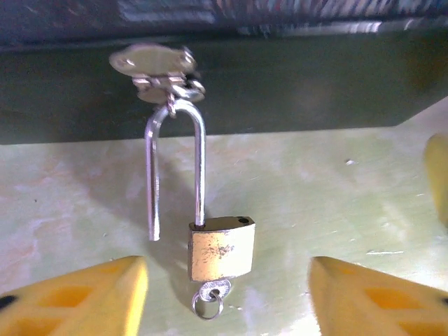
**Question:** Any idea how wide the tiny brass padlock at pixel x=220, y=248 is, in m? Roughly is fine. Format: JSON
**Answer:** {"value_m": 0.03}

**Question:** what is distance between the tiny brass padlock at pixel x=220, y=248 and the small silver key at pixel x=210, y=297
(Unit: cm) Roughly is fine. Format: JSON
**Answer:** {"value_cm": 3}

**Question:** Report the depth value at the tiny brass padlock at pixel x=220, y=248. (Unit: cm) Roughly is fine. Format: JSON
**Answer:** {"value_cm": 12}

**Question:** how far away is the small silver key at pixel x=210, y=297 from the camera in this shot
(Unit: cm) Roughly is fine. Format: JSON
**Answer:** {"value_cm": 13}

